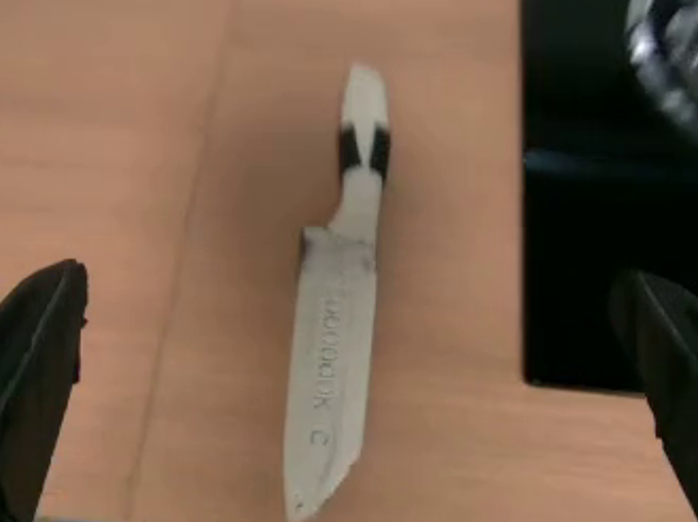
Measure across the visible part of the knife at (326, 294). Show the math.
Real size ≈ 4.6 cm
Opposite edges: (297, 292), (375, 298)
Apparent size = sqrt((375 - 297)^2 + (298 - 292)^2) = 78 px
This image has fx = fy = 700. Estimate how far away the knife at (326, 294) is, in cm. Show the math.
Depth = focal length * real size / apparent size = 700 * 4.6 / 78 = 41.3 cm
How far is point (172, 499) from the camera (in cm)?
36.3
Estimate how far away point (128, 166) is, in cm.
45.3
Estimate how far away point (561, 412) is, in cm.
38.1
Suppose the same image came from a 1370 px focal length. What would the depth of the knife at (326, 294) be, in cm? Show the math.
Depth = focal length * real size / apparent size = 1370 * 4.6 / 78 = 80.8 cm
